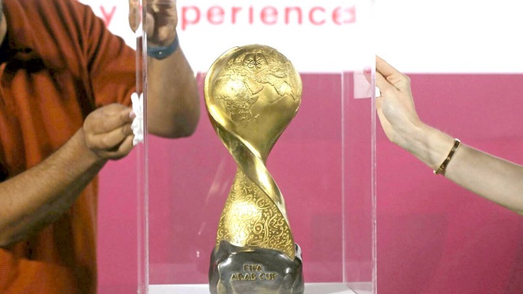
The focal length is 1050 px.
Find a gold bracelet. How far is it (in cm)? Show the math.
Position in the image: (448, 157)
Edge pixels: (437, 174), (459, 140)
Size in the image = √((459 − 437)² + (174 − 140)²) = 40 px
True size ≈ 5.8 cm
Distance = focal length × true size / size in the image = 1050 × 5.8 / 40 = 152.2 cm
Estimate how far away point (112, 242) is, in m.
1.529
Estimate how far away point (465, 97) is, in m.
1.679
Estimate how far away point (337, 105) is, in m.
1.450
